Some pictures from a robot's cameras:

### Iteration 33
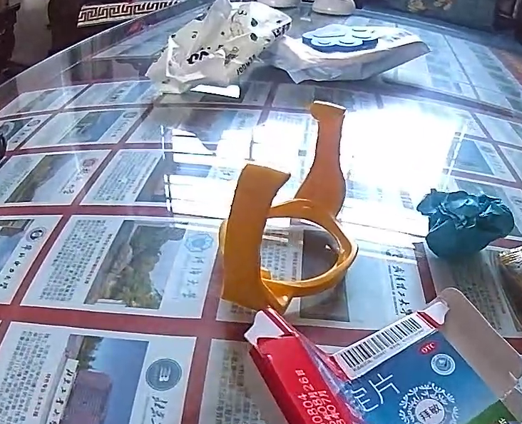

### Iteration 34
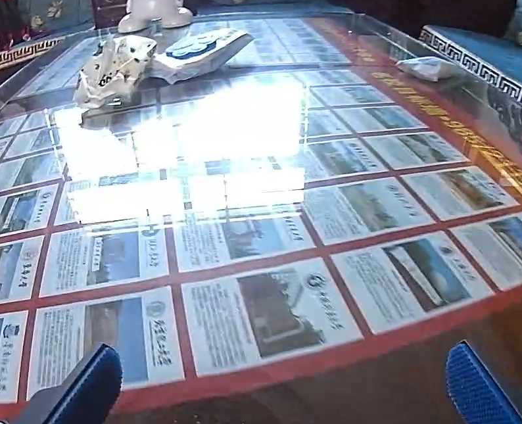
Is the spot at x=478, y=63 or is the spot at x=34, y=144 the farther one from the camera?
My answer is the spot at x=478, y=63.
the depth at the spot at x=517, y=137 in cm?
44.0 centimetres from the camera.
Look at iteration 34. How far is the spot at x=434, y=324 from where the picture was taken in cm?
I'd estimate 22.4 centimetres.
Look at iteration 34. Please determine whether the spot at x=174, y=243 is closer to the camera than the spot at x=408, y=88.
Yes
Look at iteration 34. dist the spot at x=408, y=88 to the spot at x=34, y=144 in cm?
It comes to 53.1 centimetres.
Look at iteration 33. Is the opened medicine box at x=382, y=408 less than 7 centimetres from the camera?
No
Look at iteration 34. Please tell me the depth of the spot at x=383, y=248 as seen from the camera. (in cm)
About 28.1 centimetres from the camera.
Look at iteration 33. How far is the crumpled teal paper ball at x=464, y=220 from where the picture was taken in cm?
Depth: 19.9 centimetres.
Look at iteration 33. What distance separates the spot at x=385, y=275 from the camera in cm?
I'd say 21.0 centimetres.
